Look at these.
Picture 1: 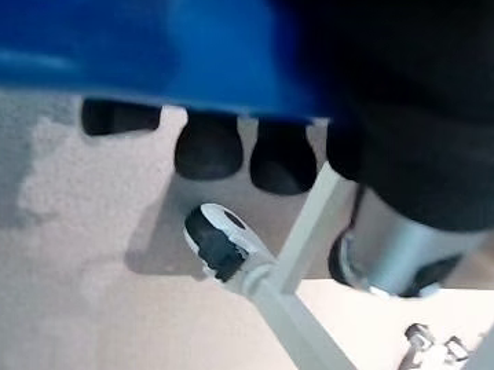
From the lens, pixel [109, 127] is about 4.2 inches away.
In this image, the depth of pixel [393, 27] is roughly 2.2 inches.
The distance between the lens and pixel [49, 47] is 2.2 inches.
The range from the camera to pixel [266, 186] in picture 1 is 4.2 inches.
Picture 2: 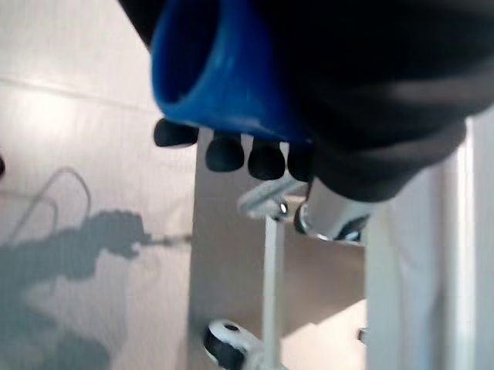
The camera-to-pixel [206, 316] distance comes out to 22.6 inches.
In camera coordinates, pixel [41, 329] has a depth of 15.0 inches.
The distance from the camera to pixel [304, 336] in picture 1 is 17.4 inches.
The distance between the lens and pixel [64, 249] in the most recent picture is 15.7 inches.
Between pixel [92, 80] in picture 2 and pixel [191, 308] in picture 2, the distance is 19.2 inches.
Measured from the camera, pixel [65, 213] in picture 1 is 20.8 inches away.
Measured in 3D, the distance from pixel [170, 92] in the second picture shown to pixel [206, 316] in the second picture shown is 23.8 inches.
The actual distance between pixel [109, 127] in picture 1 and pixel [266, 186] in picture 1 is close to 1.6 inches.
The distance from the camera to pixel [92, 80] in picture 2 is 16.0 inches.
